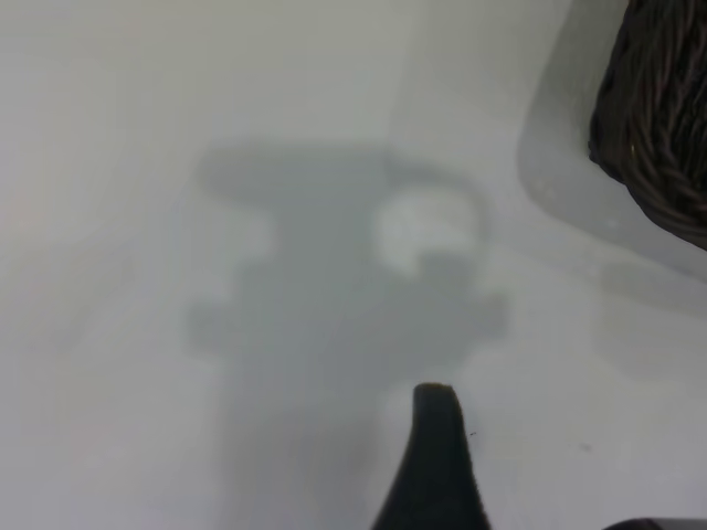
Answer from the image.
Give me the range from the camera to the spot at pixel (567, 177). 0.340 m
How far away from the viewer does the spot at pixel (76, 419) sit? 0.342 m
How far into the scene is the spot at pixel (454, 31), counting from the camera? 0.332 m
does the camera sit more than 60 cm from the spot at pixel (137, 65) nope
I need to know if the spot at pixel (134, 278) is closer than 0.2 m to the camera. nope
